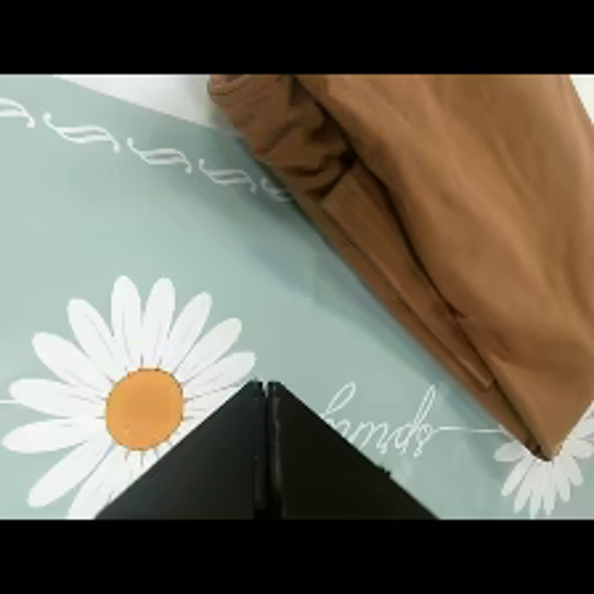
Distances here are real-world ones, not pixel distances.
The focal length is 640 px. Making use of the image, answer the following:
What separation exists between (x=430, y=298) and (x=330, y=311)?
2.44 inches

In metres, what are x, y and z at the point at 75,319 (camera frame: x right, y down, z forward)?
(-0.085, 0.005, 0.269)

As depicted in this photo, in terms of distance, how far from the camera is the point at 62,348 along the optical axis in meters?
0.266

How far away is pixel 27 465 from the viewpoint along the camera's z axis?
263 millimetres

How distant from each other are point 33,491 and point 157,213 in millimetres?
130

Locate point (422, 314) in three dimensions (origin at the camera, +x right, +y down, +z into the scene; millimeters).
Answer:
(83, 4, 361)

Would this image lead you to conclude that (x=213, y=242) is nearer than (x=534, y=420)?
Yes

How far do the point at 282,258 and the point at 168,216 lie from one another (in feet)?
0.213

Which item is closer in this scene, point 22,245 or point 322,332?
point 22,245

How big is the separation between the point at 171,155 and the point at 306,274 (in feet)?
0.306

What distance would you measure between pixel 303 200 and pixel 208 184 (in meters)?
0.052

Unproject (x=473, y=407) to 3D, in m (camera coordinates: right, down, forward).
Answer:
(0.127, 0.064, 0.411)

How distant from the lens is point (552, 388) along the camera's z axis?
0.386 metres

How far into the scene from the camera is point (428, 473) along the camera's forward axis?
39.4 cm

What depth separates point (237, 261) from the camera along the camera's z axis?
1.014 ft

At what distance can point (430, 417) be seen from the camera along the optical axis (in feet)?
1.281

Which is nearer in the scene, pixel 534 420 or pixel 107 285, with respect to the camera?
pixel 107 285

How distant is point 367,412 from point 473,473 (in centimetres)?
10.6

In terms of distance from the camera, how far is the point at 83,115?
0.264 meters

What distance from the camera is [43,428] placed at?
265 mm

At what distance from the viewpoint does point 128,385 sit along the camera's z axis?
0.931 feet
